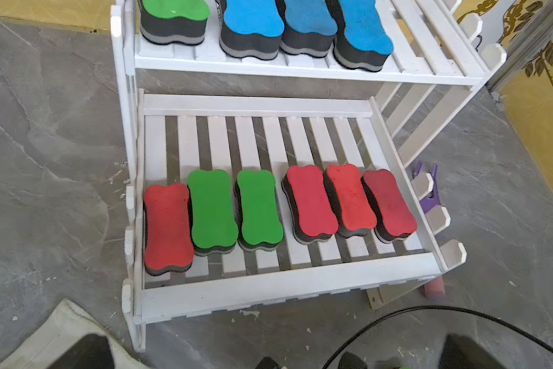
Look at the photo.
<question>Looking at this picture, how long is the red eraser at 165,201?</question>
<answer>around 0.068 m</answer>
